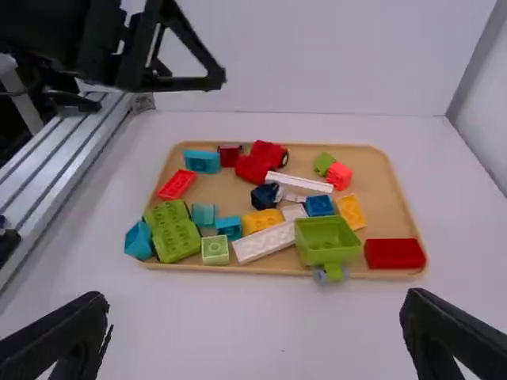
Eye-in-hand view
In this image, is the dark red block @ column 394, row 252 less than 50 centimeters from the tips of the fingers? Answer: Yes.
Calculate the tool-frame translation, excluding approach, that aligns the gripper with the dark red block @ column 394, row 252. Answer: 16.9 centimeters to the right and 15.7 centimeters down.
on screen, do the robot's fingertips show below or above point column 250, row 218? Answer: Below.
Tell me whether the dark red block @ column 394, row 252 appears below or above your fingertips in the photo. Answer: Above.
